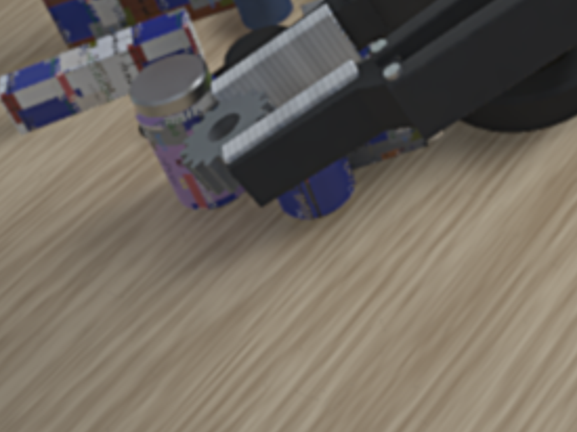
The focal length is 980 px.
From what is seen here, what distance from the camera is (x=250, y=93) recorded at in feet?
0.969

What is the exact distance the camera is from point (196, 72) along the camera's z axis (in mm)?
742

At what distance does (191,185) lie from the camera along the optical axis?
0.778 m

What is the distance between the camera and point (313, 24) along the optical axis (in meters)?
0.294

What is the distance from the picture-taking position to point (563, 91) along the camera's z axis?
0.724 meters

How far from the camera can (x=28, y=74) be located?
0.964 metres

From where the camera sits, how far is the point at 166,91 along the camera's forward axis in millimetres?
735

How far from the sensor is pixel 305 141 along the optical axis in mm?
264

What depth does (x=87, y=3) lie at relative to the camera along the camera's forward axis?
39.86 inches
